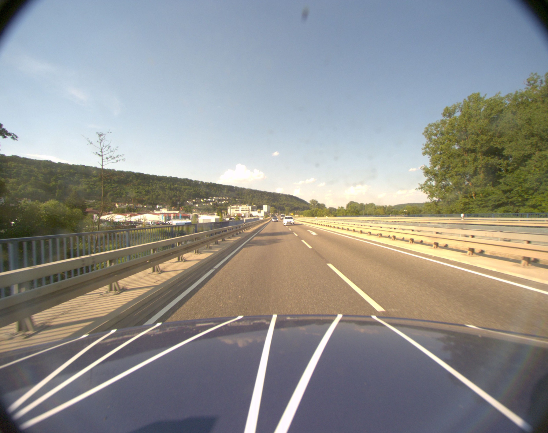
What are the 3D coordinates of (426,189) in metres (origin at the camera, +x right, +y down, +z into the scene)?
(48.58, -9.29, 61.92)

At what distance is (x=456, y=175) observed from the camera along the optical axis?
4945 cm

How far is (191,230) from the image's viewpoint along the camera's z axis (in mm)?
10042

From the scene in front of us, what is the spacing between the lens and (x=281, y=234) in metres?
16.3

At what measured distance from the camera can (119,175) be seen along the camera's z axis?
16.5m

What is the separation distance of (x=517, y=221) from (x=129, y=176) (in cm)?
3059

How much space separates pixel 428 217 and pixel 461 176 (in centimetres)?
4226

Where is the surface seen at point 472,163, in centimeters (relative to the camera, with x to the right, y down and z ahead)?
(4836, -1361, 4715)

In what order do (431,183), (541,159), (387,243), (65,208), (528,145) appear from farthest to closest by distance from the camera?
(431,183)
(528,145)
(541,159)
(65,208)
(387,243)

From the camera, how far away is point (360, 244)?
9.94m

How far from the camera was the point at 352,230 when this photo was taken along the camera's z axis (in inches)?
667

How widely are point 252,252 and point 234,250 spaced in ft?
4.63

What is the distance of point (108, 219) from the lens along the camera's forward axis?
15.5 m

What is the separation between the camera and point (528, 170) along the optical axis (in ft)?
122

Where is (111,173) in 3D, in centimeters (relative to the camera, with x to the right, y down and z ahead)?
(-1429, -397, 1685)

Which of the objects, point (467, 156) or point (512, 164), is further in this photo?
point (467, 156)

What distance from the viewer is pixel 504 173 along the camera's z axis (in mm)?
43810

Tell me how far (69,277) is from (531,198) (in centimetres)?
5617

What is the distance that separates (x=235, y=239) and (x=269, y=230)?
9417 millimetres

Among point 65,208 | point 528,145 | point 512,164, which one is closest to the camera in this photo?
point 65,208

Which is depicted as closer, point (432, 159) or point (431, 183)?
point (432, 159)

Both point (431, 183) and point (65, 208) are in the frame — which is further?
point (431, 183)

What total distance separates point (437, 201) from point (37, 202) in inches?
3697
